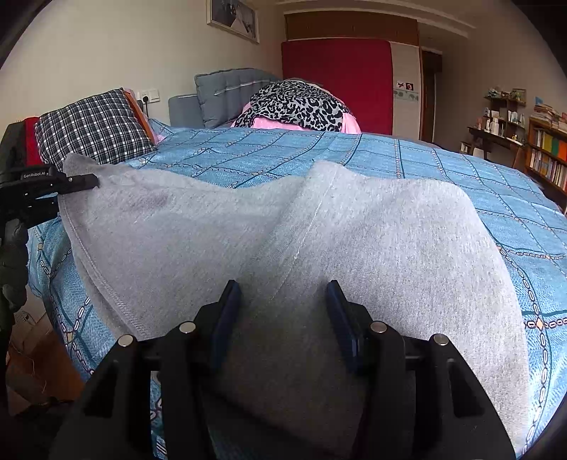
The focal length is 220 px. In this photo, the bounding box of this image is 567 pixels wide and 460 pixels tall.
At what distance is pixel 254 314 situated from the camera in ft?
0.382

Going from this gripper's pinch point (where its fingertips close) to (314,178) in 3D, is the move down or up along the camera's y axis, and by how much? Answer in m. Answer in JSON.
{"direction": "up", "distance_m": 0.086}

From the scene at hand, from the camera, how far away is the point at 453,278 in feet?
0.343

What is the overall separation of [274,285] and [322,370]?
0.193 feet

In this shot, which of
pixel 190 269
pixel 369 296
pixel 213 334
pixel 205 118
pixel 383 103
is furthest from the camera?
pixel 383 103

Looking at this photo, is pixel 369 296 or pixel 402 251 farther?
pixel 402 251

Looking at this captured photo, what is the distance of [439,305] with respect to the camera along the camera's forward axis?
9.5 cm

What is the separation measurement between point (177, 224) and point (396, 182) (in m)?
0.230

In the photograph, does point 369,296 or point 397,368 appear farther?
point 369,296

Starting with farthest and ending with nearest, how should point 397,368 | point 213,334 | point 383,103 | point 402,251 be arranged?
point 383,103, point 402,251, point 213,334, point 397,368

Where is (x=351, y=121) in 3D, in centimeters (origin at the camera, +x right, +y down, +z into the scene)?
(37.6, -59.9, 103.1)

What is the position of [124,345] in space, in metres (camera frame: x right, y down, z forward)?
(-0.058, 0.042, 0.057)

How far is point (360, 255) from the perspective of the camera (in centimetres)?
13.9

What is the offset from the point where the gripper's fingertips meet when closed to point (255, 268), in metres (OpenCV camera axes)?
(-0.019, -0.012, 0.014)

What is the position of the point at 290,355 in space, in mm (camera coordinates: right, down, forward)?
(4, 62, 97)

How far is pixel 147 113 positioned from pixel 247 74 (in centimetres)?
105.5

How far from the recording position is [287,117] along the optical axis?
1061mm

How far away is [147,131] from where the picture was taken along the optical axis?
777mm

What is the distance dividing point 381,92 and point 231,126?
2777 mm

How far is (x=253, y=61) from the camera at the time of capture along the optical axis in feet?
6.911

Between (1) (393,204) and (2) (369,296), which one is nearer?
(2) (369,296)

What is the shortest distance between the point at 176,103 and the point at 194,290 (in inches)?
60.49

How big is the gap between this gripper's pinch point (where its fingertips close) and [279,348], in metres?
0.037

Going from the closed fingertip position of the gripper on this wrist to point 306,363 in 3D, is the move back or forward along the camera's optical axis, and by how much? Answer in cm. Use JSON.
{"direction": "back", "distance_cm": 3.6}

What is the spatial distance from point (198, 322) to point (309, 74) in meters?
3.905

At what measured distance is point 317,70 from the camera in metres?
2.827

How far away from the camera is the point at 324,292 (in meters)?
0.122
